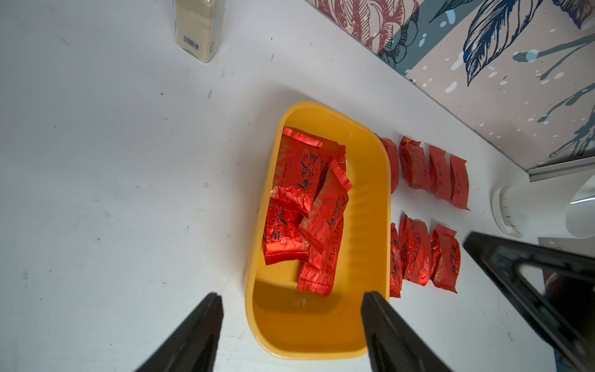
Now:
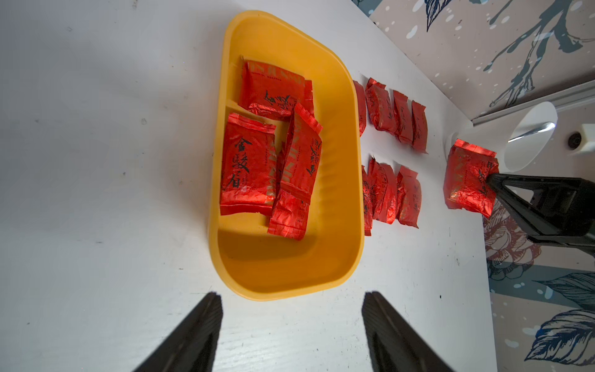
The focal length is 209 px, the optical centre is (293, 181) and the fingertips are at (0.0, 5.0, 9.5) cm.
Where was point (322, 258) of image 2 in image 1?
[344, 321]
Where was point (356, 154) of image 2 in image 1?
[386, 215]
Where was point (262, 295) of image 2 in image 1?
[282, 352]
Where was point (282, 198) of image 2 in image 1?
[311, 256]
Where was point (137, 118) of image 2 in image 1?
[200, 182]
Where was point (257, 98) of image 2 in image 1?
[297, 163]
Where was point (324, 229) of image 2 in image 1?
[350, 290]
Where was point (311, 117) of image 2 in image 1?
[343, 175]
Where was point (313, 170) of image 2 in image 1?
[334, 222]
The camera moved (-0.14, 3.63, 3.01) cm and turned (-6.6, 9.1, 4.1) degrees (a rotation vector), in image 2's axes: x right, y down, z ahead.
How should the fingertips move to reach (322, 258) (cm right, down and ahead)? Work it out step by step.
Same point in image 1: (344, 321)
Lens distortion: small, but non-square pixels can throw off triangulation
Estimated depth ≈ 24.3 cm
Right of the camera ≈ 3.3 cm
Down from the camera ≈ 8.3 cm
From the fingertips = (right, down, depth) - fingertips = (3.3, 8.3, 24.3) - (0.0, 5.0, 9.5) = (3.3, 3.3, 14.8) cm
If I closed now, would that point be between the fingertips? no
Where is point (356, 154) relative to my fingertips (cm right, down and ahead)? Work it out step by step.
Same point in image 1: (386, 215)
Lens distortion: small, but non-square pixels can throw off triangulation
Estimated depth ≈ 24.8 cm
Right of the camera = (x - centre x) * depth / focal length = (356 - 293) * 24.8 / 209 = 7.5 cm
Down from the camera = (y - centre y) * depth / focal length = (154 - 181) * 24.8 / 209 = -3.2 cm
From the fingertips = (right, down, depth) - fingertips = (7.5, -3.2, 24.8) - (0.0, 5.0, 9.5) = (7.5, -8.2, 15.3) cm
If I closed now, would that point be between the fingertips? no
